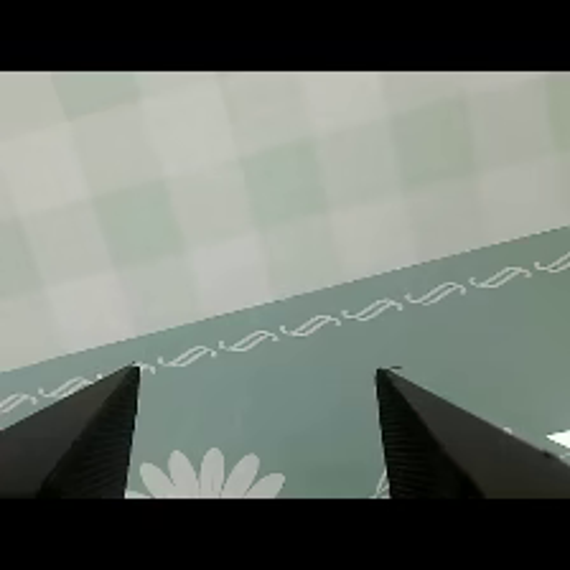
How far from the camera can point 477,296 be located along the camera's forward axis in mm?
326

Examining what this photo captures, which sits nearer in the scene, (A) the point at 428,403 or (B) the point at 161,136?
(A) the point at 428,403

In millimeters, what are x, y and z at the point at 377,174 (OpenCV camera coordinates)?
(57, -61, 311)

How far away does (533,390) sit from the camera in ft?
1.106

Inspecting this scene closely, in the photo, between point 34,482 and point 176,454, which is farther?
point 176,454

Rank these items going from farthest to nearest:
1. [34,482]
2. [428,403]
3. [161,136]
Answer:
[161,136] > [428,403] > [34,482]

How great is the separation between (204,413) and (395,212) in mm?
150

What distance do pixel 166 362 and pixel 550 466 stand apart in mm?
273

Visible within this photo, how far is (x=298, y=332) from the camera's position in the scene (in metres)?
0.330

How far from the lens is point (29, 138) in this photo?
305 mm

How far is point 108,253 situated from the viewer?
0.319m

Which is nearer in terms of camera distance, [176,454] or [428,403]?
[428,403]

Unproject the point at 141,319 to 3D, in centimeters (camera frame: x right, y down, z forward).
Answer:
(-6.7, 1.3, 32.8)

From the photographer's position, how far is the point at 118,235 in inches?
12.47

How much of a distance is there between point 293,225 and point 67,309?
12.8 centimetres

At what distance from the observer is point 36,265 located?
1.052 feet

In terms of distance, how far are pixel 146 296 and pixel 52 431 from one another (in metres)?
0.243

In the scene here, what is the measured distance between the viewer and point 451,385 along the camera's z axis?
1.106 feet

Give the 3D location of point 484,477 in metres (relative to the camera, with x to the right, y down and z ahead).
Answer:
(0.027, 0.022, 0.074)

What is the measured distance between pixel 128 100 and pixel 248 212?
8.0cm

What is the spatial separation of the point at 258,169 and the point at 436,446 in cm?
24.2

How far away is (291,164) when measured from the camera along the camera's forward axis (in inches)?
12.17

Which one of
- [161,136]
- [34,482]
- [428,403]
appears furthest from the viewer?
[161,136]
